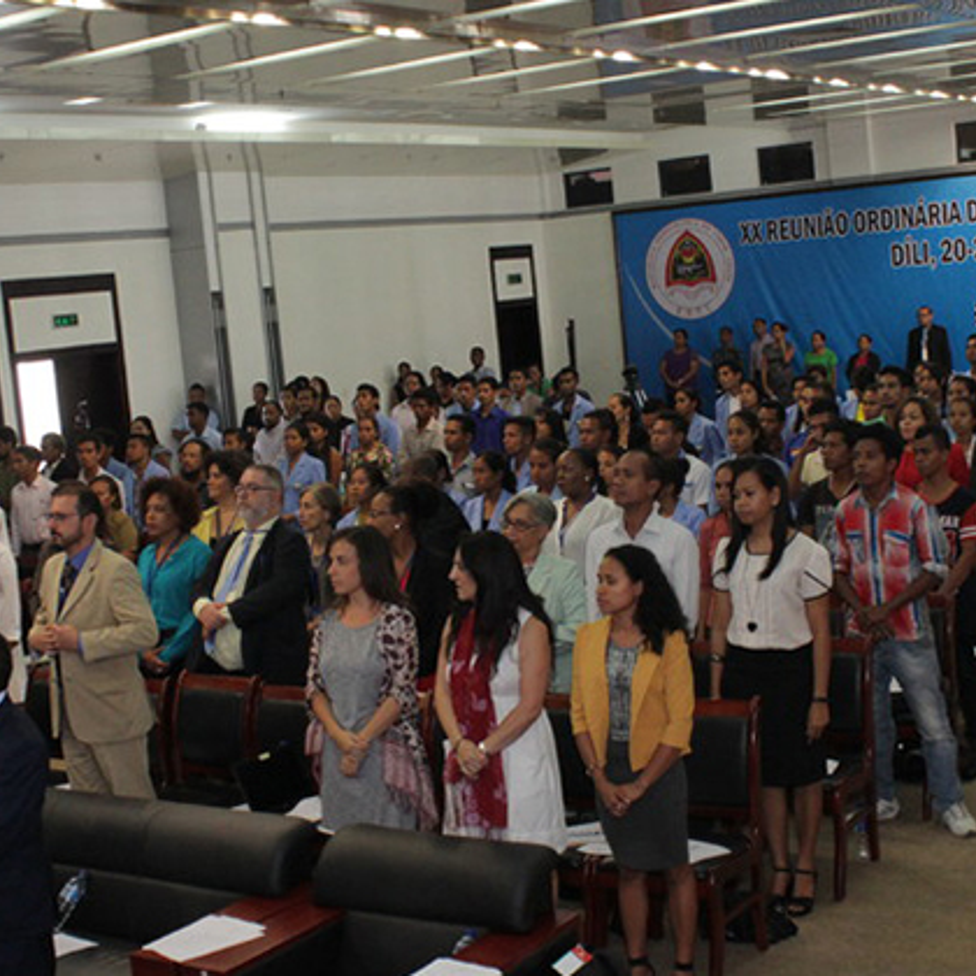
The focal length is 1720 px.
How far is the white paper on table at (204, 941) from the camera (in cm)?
447.7
